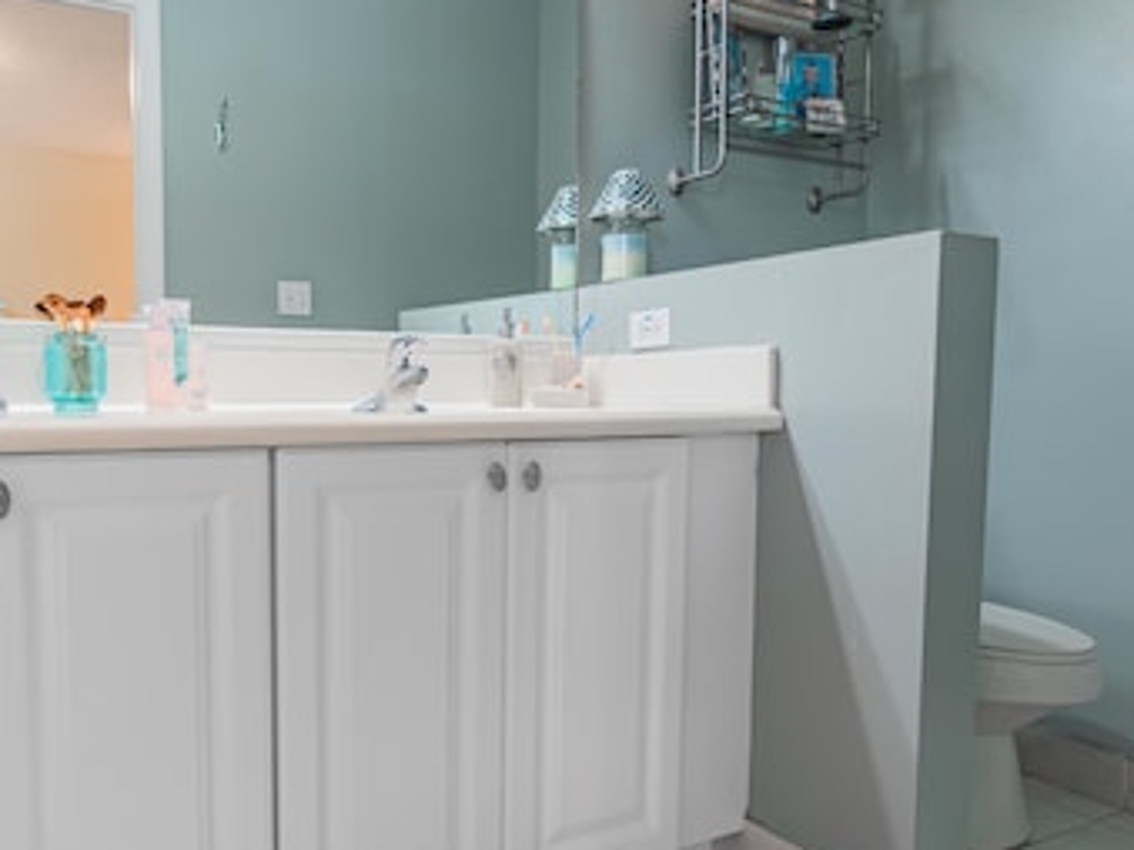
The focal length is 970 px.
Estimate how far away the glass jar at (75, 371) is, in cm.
145.4
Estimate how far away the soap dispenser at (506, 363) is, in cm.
193.8
